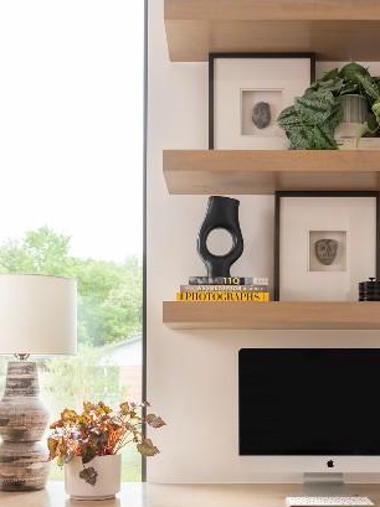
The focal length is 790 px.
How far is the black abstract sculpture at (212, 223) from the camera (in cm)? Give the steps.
Endpoints: (219, 195), (218, 279)
Physical size ≈ 29.0 cm
Size in pixels = √((219 - 218)² + (279 - 195)²) = 84 px
Distance = focal length · physical size / size in pixels = 790 · 29.0 / 84 = 272.7 cm
